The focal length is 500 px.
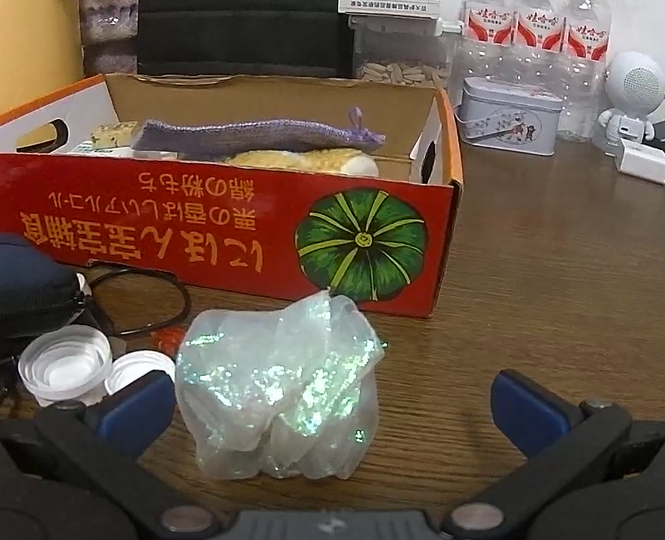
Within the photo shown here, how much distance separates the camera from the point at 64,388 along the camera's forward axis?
0.170 metres

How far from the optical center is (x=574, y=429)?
0.257 feet

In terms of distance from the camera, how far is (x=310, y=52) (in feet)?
1.677

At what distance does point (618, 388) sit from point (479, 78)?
0.433 meters

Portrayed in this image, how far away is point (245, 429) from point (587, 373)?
16.8 centimetres

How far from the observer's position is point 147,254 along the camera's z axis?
25.1cm

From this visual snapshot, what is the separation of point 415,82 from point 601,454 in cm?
49.2

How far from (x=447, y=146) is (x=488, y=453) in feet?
0.525

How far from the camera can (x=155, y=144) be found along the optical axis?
0.254 metres

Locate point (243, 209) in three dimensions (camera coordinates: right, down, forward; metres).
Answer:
(-0.041, -0.028, 0.226)

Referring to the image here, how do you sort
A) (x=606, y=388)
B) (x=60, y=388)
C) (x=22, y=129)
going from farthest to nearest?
(x=22, y=129) > (x=606, y=388) > (x=60, y=388)

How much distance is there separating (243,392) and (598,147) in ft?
1.917

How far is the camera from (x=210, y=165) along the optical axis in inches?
8.51

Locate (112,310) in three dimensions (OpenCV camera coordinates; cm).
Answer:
(-11.3, 2.2, 23.6)

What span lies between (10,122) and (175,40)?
27.8cm

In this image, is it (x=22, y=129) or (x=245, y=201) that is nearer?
(x=245, y=201)

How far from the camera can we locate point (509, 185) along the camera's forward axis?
0.414 metres

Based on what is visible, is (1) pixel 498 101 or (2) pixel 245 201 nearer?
(2) pixel 245 201

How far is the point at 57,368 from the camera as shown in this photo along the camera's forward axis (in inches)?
7.05

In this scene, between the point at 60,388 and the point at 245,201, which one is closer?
the point at 60,388

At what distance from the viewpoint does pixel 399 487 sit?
0.163m

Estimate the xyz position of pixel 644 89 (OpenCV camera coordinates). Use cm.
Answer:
(38.0, -21.7, 48.8)

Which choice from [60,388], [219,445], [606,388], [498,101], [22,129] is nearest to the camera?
[219,445]
